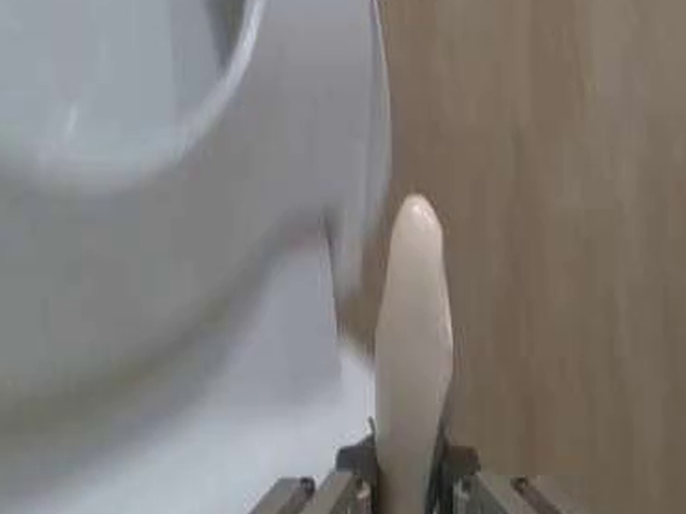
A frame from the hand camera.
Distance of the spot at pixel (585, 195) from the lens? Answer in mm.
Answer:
About 572 mm
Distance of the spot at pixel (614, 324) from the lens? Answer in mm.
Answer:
About 564 mm
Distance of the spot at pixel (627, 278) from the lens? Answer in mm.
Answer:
About 553 mm
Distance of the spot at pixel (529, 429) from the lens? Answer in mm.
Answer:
About 625 mm
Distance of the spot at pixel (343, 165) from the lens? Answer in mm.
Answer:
About 333 mm
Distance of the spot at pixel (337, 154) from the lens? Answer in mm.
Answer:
About 328 mm
